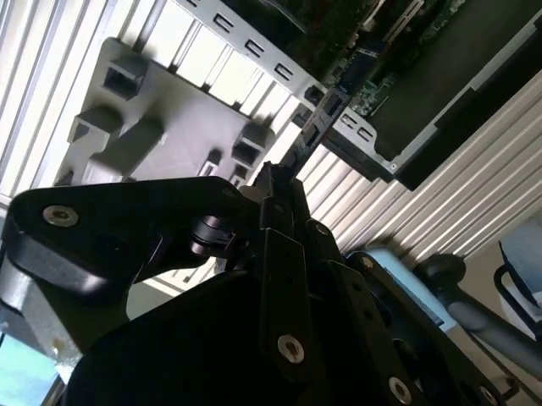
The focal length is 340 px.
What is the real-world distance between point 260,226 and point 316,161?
12.58 inches

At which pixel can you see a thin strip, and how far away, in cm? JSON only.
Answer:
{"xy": [320, 122], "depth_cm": 14.8}

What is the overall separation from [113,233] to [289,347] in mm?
45

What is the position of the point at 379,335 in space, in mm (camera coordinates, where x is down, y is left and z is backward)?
(30, -25, -76)

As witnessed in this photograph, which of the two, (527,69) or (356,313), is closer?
(356,313)

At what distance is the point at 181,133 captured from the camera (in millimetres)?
391

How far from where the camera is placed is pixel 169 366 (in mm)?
58

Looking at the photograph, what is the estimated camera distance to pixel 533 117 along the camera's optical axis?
0.394 meters

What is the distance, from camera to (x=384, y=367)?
0.067m

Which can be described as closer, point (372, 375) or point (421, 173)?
point (372, 375)

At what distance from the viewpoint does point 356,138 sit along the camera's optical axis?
226 millimetres

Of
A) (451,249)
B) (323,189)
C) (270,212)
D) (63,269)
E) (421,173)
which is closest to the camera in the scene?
(63,269)

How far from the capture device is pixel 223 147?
40.0 cm

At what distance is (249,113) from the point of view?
387mm

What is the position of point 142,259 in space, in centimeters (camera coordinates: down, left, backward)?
(1.2, 2.8, -7.3)

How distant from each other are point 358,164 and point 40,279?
23.7 centimetres

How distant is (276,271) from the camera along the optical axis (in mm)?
81

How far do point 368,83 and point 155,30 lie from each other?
230 millimetres
